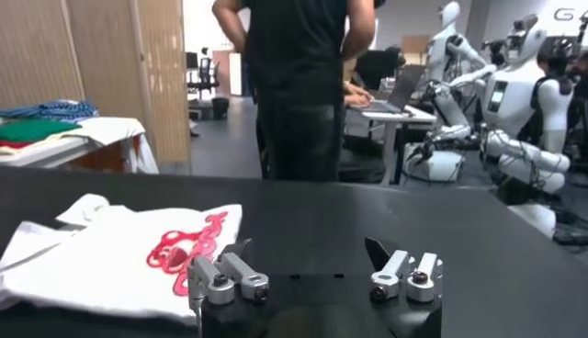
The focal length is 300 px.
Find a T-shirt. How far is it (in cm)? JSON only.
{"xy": [297, 28], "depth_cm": 96.6}
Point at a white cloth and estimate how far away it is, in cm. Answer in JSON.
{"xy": [113, 273], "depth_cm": 35.2}
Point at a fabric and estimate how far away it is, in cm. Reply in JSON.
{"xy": [25, 130], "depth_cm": 92.9}
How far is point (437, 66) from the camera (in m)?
2.512
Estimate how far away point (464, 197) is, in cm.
63.2
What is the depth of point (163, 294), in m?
0.325
